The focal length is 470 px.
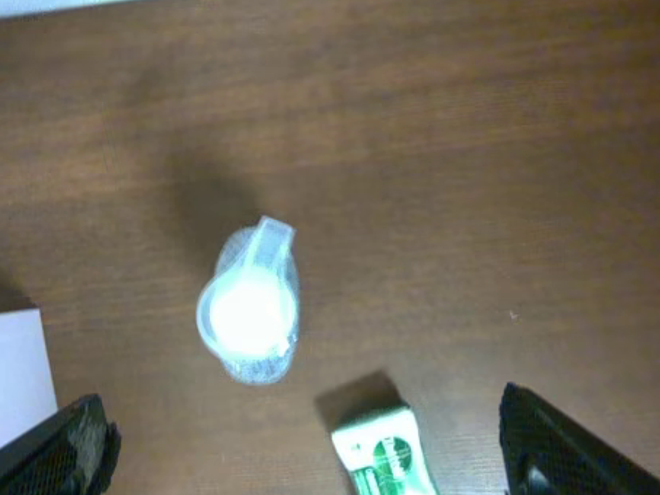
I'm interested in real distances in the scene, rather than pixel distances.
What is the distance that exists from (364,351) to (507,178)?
0.167m

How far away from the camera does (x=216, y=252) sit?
347 millimetres

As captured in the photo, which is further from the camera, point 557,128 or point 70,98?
point 557,128

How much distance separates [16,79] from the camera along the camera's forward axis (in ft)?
1.132

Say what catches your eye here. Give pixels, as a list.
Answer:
- clear white-capped bottle (249, 315)

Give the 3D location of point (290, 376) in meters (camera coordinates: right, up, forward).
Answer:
(-0.029, -0.094, 0.345)

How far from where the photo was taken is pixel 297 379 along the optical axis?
345mm

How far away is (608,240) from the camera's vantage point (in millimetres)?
368

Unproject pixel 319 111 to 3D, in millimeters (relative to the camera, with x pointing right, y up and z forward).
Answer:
(-8, 103, 360)

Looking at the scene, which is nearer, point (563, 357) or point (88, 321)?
point (88, 321)

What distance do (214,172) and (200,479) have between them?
0.745 feet

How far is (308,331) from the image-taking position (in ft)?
1.141

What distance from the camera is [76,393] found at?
13.10 inches

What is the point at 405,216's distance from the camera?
0.359 meters

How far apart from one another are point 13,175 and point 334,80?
25.7 centimetres

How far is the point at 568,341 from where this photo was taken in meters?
0.361

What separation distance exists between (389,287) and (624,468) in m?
0.288
